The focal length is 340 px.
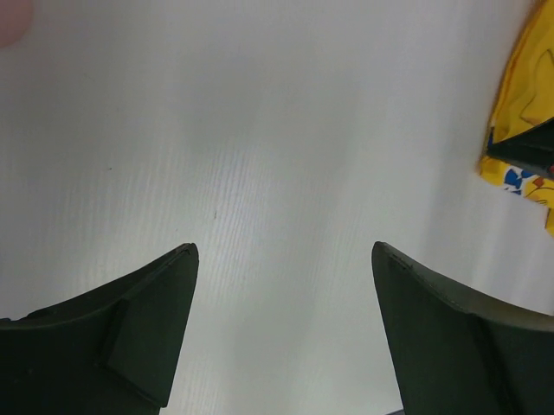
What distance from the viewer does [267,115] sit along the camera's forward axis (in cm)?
27.7

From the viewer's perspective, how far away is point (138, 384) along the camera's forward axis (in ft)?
0.30

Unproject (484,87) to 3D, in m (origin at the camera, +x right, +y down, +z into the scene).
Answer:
(0.245, -0.145, 0.404)

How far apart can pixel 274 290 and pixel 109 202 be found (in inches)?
6.56

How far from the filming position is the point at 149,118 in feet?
0.77

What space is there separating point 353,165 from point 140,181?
0.20m

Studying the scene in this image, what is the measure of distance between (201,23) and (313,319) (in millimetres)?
292

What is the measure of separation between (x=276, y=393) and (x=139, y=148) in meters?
0.29

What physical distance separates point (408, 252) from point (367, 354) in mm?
138

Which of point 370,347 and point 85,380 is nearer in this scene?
point 85,380

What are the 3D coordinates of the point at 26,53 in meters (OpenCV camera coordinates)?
(-0.149, -0.091, 0.196)

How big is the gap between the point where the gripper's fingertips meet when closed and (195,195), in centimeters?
13.8

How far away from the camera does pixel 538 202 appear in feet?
1.75

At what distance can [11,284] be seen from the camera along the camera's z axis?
0.22 meters

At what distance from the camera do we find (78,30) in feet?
0.67

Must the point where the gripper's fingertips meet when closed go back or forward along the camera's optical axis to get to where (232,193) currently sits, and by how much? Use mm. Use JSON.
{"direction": "forward", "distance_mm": 130}

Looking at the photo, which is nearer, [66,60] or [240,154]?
[66,60]

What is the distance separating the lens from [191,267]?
0.461 ft

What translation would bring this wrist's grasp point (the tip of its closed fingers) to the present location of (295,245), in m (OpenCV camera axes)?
(0.013, 0.016, 0.174)

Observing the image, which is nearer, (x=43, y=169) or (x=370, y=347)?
(x=43, y=169)

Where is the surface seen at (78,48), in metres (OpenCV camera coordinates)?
(-0.126, -0.099, 0.207)

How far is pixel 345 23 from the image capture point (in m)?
0.29

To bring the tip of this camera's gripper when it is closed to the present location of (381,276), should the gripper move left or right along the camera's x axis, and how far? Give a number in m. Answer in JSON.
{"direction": "right", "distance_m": 0.039}

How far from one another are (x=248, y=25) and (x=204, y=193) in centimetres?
13.1

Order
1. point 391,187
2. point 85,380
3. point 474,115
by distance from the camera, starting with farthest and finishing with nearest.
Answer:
1. point 474,115
2. point 391,187
3. point 85,380

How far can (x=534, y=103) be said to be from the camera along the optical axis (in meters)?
0.41

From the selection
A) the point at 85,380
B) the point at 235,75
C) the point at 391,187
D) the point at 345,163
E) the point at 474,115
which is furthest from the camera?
the point at 474,115
